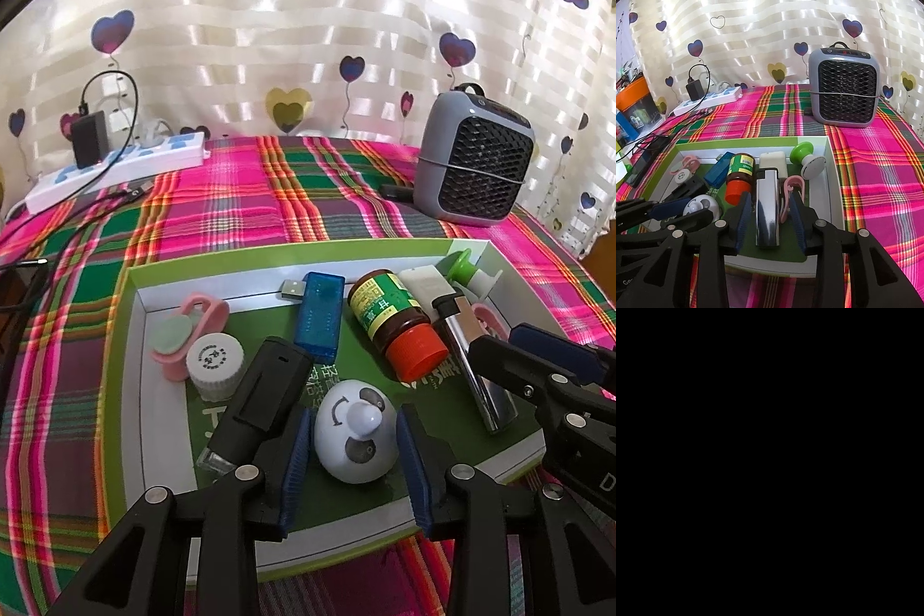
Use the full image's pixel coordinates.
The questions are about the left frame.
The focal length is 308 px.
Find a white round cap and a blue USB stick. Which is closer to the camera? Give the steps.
White round cap: at (215, 357), depth ≈ 12.5 cm
Blue USB stick: at (319, 315), depth ≈ 15.4 cm
Comparison: 12.5 < 15.4
Closer to the camera: white round cap
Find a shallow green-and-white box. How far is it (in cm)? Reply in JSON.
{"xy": [137, 374], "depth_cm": 12.4}
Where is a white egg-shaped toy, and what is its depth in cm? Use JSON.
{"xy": [357, 439], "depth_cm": 11.2}
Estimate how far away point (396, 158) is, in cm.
39.8
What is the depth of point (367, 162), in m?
0.358
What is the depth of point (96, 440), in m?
0.103
